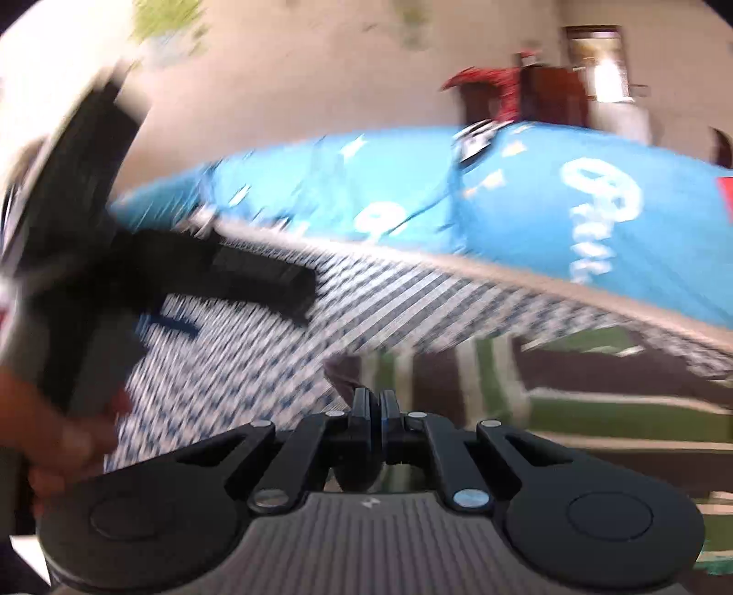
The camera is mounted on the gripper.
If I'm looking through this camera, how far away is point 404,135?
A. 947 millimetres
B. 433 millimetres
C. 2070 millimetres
B. 433 millimetres
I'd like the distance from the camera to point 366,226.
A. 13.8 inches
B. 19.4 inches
B. 19.4 inches
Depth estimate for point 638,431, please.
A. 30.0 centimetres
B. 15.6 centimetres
B. 15.6 centimetres
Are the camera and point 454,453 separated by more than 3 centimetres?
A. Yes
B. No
A. Yes
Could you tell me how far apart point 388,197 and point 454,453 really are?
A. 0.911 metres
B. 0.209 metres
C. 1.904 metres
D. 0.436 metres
D. 0.436 metres
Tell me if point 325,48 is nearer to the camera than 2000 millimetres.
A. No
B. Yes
B. Yes
